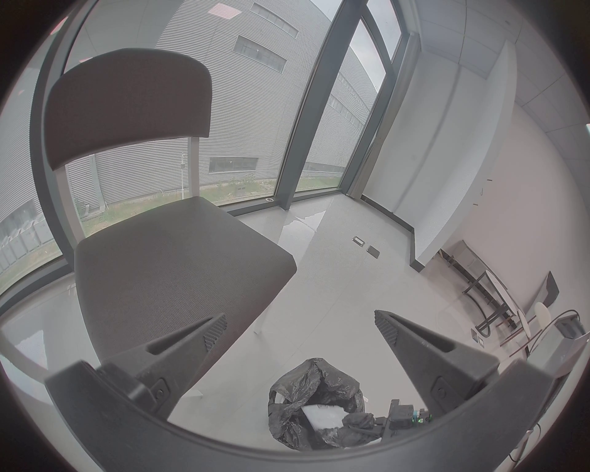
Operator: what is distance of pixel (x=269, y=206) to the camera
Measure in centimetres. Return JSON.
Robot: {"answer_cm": 136.3}
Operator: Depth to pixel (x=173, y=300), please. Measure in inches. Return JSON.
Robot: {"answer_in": 7.1}
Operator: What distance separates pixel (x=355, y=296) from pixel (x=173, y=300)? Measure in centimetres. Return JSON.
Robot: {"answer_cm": 92.9}
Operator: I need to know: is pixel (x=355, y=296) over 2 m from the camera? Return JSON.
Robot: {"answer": false}
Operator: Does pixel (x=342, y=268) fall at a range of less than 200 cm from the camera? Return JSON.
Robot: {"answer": true}
